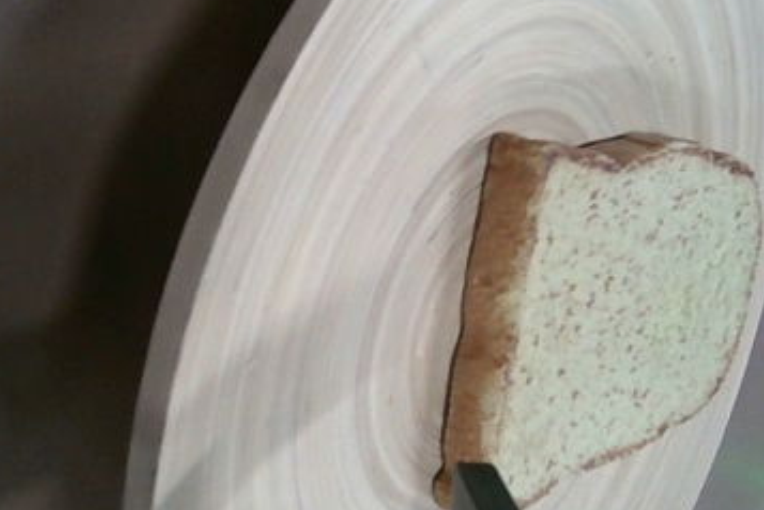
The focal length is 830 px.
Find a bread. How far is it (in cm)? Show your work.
Pixel: (617, 247)
Endpoints: (580, 469), (633, 135)
Apparent span = √((633 − 580)² + (469 − 135)²) = 338 px
True span ≈ 11.1 cm
Depth = focal length × true span / apparent span = 830 × 11.1 / 338 = 27.3 cm
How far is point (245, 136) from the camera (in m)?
0.135
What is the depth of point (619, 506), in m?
0.308
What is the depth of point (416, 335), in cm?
23.4
